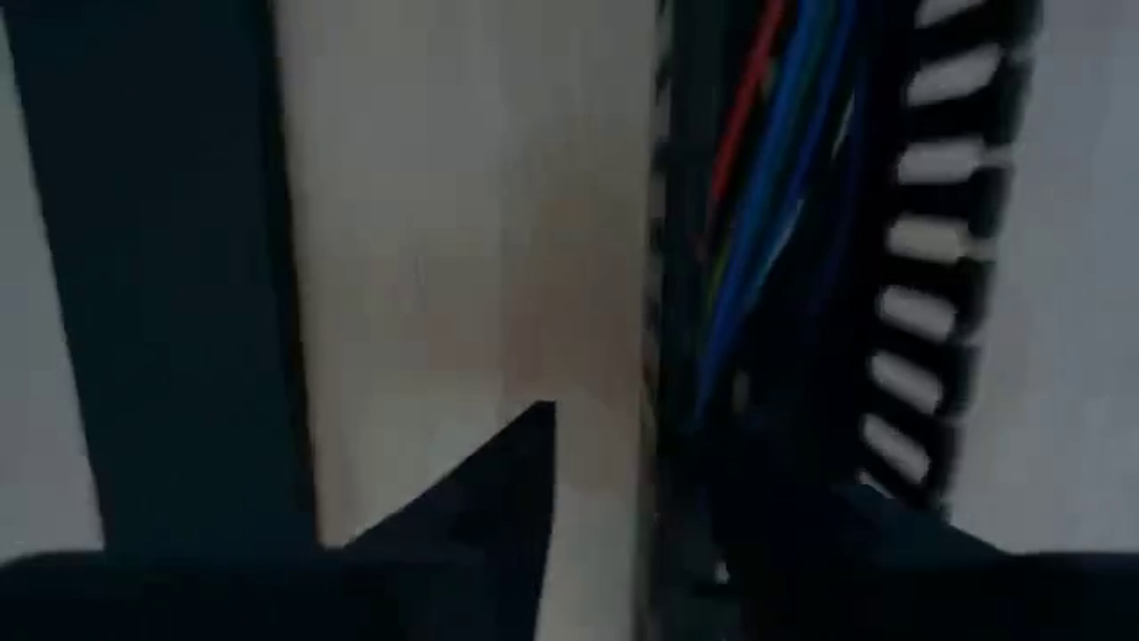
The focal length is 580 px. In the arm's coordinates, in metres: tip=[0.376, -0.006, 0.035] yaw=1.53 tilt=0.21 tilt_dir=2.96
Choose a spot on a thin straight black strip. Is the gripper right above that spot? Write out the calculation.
Thin straight black strip: at (145, 72)
Going straight down, the gripper lands at: (611, 379)
Gap right in the picture ≈ -0.101 m
Gap up in the picture ≈ 0.069 m
Picture right, in the arm's axes = (cos(yaw), sin(yaw)) = (cos(1.53), sin(1.53)) = (0.041, 0.999)
Picture up, in the arm's axes = (-sin(yaw), cos(yaw)) = (-0.999, 0.041)
Move = gap right · picture right + gap up · picture up = -0.101 · (0.041, 0.999) + 0.069 · (-0.999, 0.041) = (-0.073, -0.098) m
Goal = tip + move = (0.376, -0.006) + (-0.073, -0.098) = (0.303, -0.104) m
Distance to move = √((-0.073)² + (-0.098)²) = 0.122 m
Lined up (within 0.02 m)? 0.122 ≥ 0.02, so no
